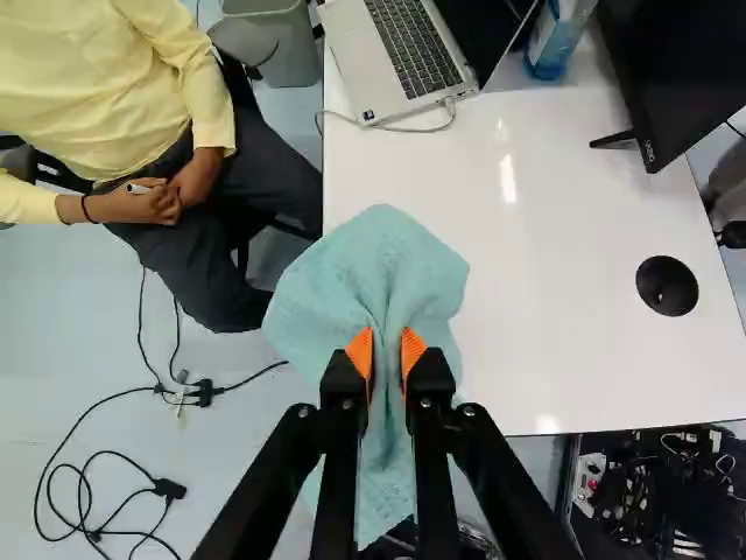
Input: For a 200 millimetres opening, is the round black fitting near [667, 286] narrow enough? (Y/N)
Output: Y
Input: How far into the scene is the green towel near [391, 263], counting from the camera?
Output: 194 millimetres
